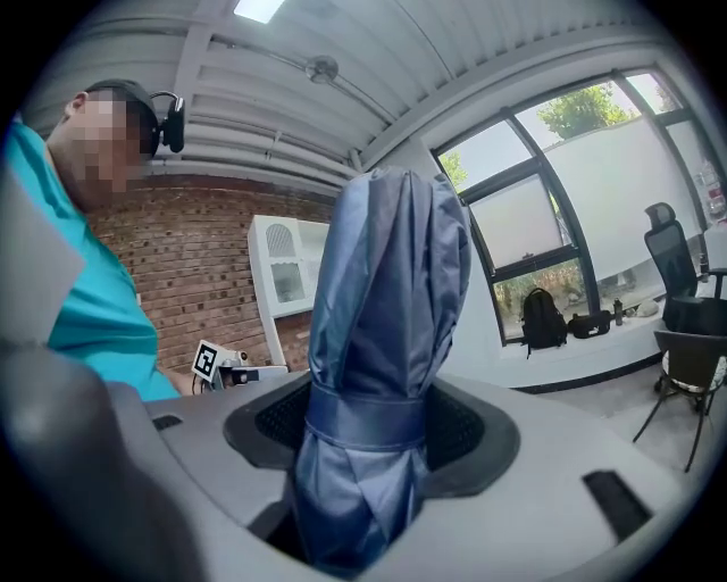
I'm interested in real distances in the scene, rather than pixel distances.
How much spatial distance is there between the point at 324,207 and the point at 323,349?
2021 mm

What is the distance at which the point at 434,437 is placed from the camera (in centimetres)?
6.9

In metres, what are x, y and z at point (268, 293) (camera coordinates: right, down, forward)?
(-0.570, 0.023, 0.895)

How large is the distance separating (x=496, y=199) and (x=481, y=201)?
159mm

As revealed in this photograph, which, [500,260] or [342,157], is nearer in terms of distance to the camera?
[500,260]

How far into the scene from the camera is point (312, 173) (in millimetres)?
1417

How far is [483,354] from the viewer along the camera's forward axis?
1.31 metres

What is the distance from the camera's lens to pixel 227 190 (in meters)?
1.07

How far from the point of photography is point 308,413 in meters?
0.07

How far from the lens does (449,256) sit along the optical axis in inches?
2.85

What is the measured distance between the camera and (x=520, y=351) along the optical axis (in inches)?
46.14

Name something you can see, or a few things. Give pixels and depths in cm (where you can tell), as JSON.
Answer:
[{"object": "folded blue fabric umbrella", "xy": [386, 296], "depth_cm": 6.8}, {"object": "black backpack", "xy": [543, 319]}]

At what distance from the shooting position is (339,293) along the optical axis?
0.229 ft

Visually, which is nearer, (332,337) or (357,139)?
(332,337)

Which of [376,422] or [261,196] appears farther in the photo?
[261,196]

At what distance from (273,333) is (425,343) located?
40.94 inches

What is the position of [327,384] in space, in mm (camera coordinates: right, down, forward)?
(-19, 42, 70)

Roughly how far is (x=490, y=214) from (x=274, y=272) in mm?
1911
